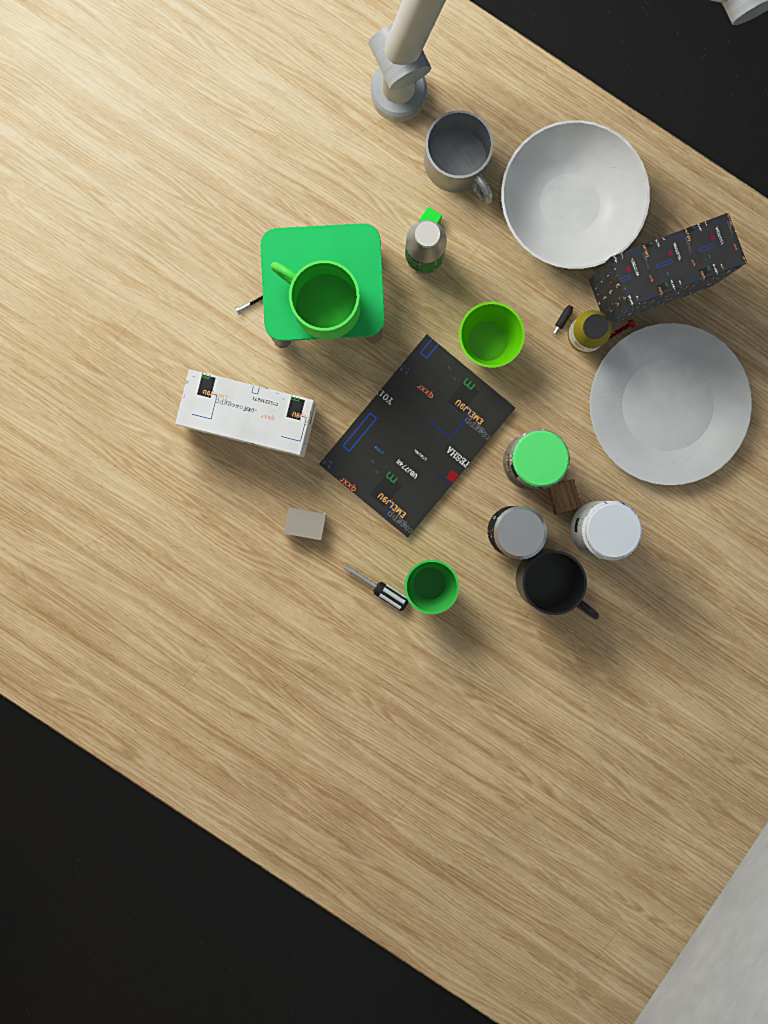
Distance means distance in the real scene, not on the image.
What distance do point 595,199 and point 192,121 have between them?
0.54 m

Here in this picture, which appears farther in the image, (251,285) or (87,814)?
(87,814)

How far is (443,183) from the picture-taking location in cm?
193.1

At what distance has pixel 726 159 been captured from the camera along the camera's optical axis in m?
2.77

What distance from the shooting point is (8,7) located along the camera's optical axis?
196.7cm

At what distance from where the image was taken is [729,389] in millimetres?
1957

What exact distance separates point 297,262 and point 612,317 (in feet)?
1.33

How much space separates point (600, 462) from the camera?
1.97 meters

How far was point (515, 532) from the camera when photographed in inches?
72.78

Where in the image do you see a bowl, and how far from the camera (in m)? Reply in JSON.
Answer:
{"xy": [575, 194], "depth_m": 1.964}

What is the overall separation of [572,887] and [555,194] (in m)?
0.91

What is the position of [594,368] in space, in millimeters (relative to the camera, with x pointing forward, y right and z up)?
(1970, 276, 188)

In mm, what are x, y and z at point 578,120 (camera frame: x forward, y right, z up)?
(1908, 247, 498)

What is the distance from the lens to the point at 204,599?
1.97 metres

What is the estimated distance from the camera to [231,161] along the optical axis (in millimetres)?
1968

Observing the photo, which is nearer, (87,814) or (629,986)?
(629,986)

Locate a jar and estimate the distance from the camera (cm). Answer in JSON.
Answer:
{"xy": [606, 529], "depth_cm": 182.8}

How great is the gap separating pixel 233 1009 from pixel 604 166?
1.70m
